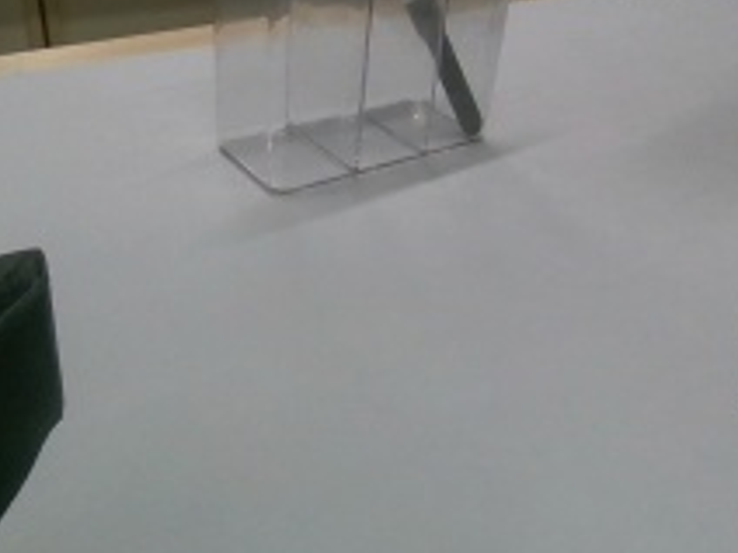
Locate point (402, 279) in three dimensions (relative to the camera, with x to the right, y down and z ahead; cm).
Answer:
(1.2, 0.1, 28.4)

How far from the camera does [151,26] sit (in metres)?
1.556

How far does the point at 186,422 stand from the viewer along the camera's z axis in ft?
0.717

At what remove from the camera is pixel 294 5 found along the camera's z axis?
0.278 metres

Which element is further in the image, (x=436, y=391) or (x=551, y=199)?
(x=551, y=199)

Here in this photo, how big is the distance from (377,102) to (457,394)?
0.146 meters

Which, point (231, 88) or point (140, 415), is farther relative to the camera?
point (231, 88)

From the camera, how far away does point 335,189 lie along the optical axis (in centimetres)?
33.4

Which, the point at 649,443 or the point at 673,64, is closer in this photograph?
the point at 649,443

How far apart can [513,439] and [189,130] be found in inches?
9.04

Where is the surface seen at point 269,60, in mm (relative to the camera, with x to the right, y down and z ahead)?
(-40, -86, 295)

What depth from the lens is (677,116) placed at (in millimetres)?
431

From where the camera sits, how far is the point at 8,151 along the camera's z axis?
33.8cm

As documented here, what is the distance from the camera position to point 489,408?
23.4cm

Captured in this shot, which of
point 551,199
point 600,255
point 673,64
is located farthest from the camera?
point 673,64

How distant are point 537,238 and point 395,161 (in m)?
0.079

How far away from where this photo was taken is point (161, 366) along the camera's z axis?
0.773ft

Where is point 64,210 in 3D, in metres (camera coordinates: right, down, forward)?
(-0.125, -0.027, 0.302)

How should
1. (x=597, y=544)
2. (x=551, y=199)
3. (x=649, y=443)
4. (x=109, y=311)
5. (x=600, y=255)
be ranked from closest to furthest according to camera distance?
(x=597, y=544)
(x=649, y=443)
(x=109, y=311)
(x=600, y=255)
(x=551, y=199)

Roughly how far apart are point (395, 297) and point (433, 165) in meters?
0.107

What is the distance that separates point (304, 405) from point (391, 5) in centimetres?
17.1

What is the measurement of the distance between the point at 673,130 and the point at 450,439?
0.271 metres

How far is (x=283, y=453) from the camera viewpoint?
0.213 m
